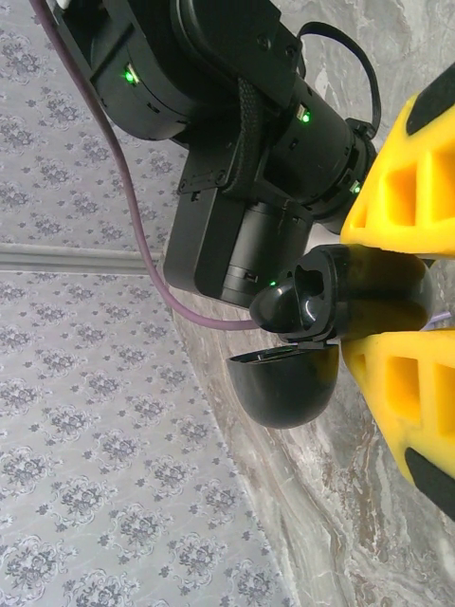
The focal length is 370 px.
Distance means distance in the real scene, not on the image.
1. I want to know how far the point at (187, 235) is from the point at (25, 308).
roughly 628 millimetres
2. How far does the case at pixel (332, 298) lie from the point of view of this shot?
roughly 73 millimetres
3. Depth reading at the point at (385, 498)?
roughly 372 millimetres
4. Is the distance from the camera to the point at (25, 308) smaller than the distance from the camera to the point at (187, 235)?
no
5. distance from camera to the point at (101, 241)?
roughly 838 millimetres
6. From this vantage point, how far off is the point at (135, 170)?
roughly 752 millimetres
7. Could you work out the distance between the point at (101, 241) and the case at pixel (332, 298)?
roughly 835 millimetres
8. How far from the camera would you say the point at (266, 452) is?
roughly 526 millimetres
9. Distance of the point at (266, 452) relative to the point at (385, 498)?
roughly 187 millimetres
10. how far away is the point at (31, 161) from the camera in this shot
roughly 664 millimetres
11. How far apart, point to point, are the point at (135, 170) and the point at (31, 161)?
roughly 188 millimetres
